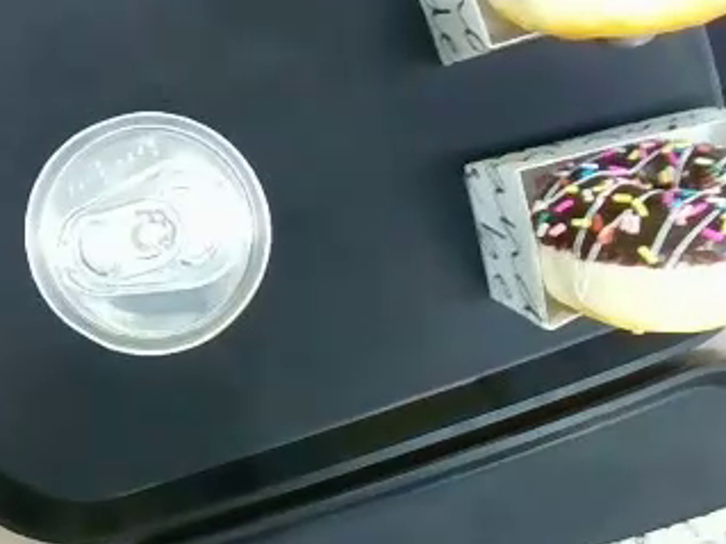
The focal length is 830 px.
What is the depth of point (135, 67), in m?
0.270
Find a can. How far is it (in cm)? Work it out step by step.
Pixel: (146, 233)
Edge pixels: (62, 319), (234, 147)
Span in the image = sqrt((234 - 62)^2 + (319 - 147)^2) = 243 px
Real span: about 8.6 cm
Depth = focal length * real span / span in the image = 830 * 8.6 / 243 = 29.4 cm
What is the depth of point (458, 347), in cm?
30.0
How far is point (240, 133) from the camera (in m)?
0.277
